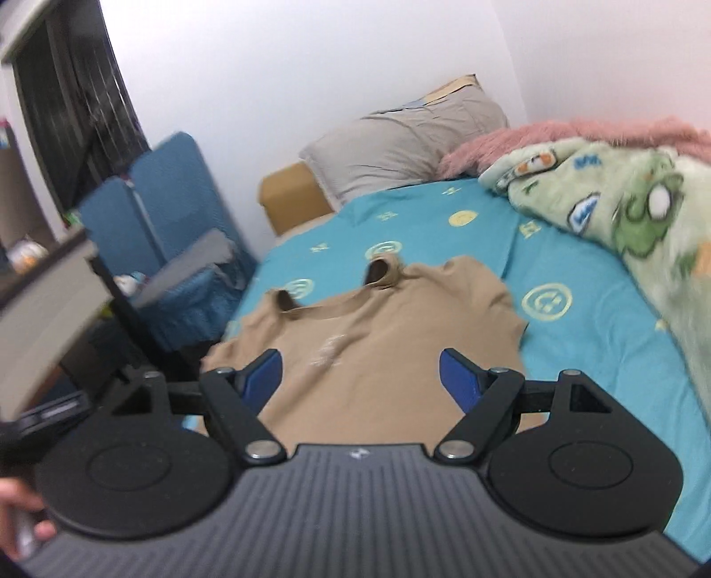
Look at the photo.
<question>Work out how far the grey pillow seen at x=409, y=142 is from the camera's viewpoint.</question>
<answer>97.3 centimetres</answer>
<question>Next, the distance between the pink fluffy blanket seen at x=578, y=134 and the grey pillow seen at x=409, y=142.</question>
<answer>52.7 centimetres</answer>
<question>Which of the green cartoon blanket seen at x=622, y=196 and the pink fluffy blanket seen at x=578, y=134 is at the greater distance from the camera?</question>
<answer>The pink fluffy blanket</answer>
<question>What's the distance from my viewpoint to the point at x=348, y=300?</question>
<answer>53.6 centimetres</answer>
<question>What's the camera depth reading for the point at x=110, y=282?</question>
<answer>68.7 centimetres</answer>
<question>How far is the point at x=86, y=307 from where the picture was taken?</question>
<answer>59.3 centimetres</answer>
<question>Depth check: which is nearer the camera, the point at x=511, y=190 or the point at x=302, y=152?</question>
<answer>The point at x=511, y=190</answer>
